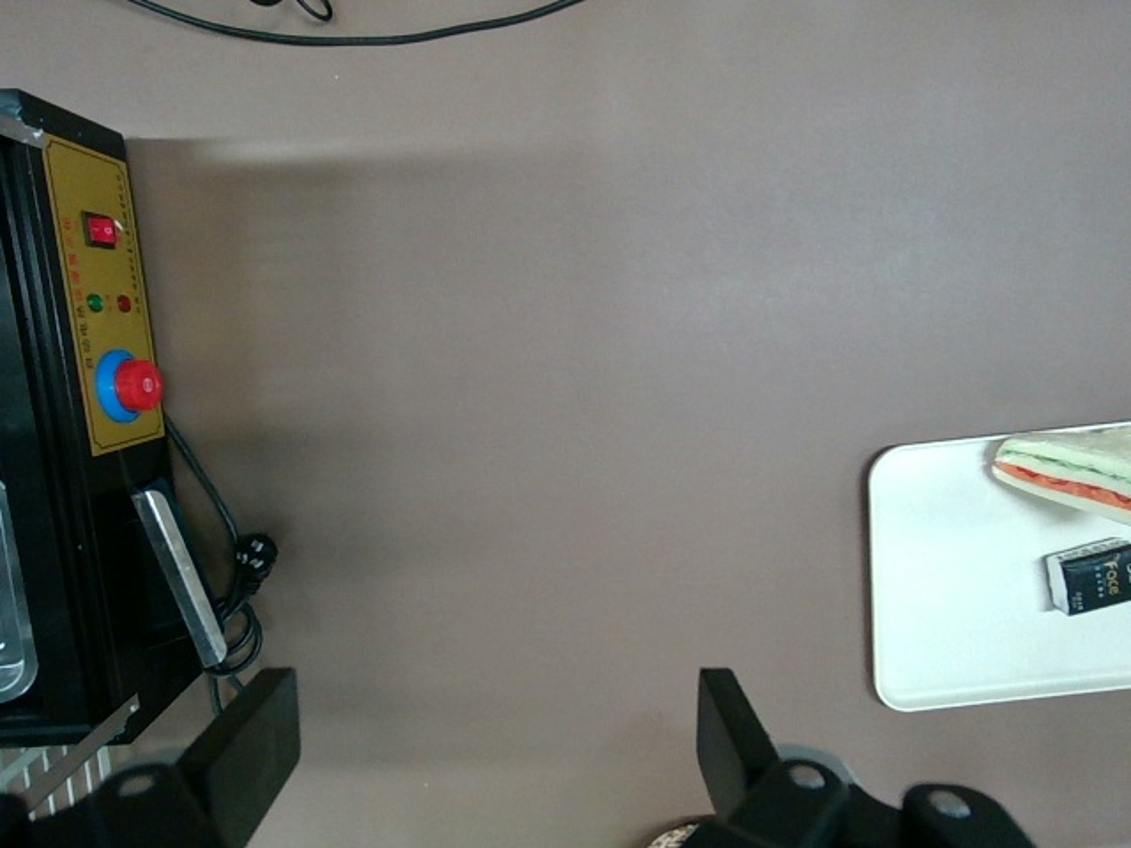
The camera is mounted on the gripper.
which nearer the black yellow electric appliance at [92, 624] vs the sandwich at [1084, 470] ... The black yellow electric appliance
